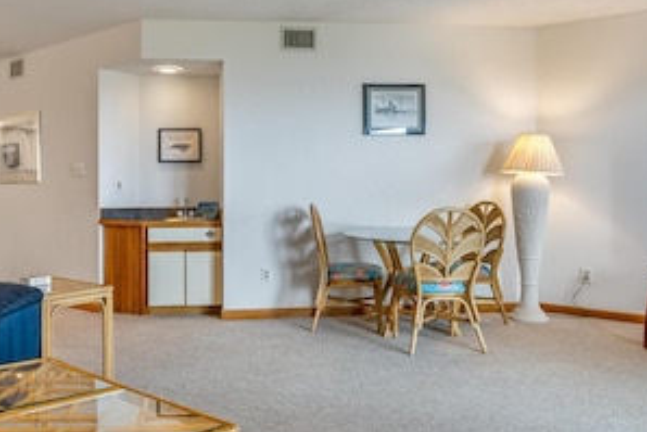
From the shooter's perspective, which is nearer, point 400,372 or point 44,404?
point 44,404

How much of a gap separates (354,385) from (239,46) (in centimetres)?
286

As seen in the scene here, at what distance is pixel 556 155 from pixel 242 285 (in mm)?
2711

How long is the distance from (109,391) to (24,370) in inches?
17.5

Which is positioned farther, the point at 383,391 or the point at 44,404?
the point at 383,391

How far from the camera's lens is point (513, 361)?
166 inches

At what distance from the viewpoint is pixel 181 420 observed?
1.99 meters

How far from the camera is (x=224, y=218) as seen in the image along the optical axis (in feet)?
17.3

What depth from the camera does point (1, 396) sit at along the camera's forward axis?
212cm

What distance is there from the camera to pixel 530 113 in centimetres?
575

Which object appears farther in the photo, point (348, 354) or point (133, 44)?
point (133, 44)

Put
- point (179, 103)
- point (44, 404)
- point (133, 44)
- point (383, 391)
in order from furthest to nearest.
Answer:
point (179, 103)
point (133, 44)
point (383, 391)
point (44, 404)

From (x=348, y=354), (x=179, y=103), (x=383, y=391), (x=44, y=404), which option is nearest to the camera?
(x=44, y=404)

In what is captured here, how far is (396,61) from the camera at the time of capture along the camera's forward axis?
5.45 meters

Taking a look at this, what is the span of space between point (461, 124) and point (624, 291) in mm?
1778

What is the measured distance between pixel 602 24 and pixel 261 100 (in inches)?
107

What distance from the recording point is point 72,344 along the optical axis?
4.34 metres

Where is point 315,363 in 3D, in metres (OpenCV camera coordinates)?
(-0.06, 0.88, 4.04)

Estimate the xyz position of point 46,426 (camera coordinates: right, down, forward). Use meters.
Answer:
(-0.81, 0.61, 1.89)

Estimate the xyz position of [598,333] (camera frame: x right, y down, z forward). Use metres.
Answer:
(1.93, 0.83, 4.99)

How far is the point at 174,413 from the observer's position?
2.05 m

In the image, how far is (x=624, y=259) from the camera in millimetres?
5367

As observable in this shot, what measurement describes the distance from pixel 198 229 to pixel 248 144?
2.63 feet
